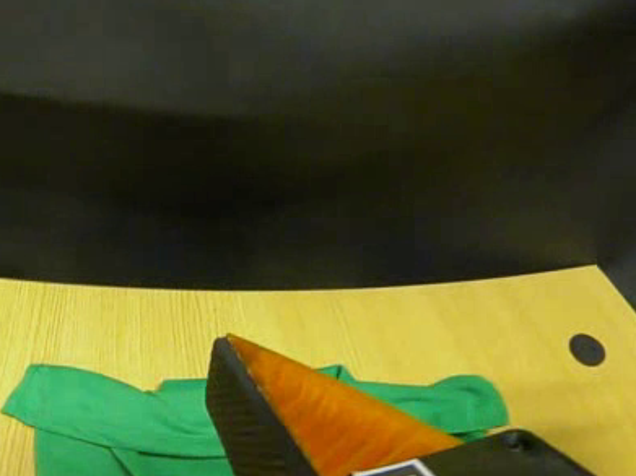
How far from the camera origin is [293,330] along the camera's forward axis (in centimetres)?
49.9

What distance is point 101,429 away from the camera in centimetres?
35.2

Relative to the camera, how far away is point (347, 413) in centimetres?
12.8

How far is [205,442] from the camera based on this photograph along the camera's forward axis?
0.37 meters

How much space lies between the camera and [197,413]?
0.39 meters

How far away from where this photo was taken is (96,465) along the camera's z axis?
329 millimetres

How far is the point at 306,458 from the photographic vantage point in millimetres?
107

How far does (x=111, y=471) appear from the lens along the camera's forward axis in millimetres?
330

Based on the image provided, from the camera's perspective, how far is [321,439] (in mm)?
115

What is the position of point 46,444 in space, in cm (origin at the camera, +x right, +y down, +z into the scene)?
(-18.0, 18.5, 32.7)
